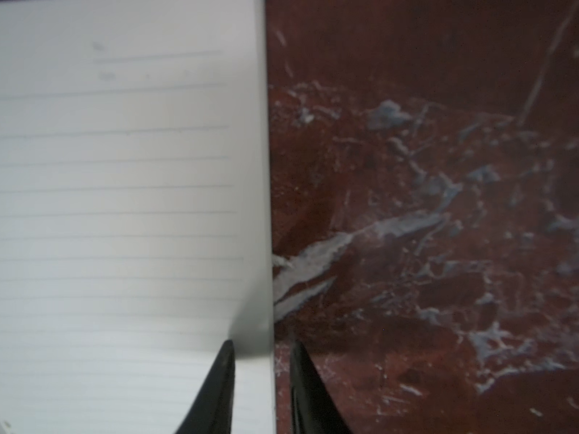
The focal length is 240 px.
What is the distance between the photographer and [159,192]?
0.251 ft

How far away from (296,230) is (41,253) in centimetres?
9.8

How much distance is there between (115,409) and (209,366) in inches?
2.36

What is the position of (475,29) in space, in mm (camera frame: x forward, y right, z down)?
(65, 45, -43)

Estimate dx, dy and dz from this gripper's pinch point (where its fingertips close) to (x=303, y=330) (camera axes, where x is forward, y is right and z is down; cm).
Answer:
(0.3, 1.6, -0.8)

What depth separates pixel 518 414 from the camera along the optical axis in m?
0.115

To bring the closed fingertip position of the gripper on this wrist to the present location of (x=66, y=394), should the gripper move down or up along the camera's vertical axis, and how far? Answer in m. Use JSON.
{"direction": "down", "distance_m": 0.034}

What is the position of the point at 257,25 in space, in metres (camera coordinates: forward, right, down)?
(0.062, -0.009, -0.046)

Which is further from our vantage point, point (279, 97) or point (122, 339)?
point (122, 339)

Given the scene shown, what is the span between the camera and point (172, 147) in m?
0.072

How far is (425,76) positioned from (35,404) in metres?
0.215

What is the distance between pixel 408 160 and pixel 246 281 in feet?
0.213

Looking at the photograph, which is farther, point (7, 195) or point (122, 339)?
point (122, 339)

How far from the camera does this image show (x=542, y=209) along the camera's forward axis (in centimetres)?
8.3

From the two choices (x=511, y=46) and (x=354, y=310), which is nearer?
(x=511, y=46)

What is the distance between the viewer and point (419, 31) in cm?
6.5

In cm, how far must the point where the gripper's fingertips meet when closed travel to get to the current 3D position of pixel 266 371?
1.7

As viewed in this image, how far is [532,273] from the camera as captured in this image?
9.1cm

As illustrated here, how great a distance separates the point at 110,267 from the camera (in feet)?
0.282

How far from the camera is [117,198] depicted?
7.7 cm

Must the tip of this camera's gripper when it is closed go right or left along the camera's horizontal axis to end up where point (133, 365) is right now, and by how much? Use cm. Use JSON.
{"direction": "left", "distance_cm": 6.0}

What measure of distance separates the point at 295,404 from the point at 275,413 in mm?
40

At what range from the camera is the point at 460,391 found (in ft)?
0.362

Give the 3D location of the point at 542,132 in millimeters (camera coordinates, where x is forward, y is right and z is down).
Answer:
(75, 68, -22)

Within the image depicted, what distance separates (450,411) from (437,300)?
0.056 metres
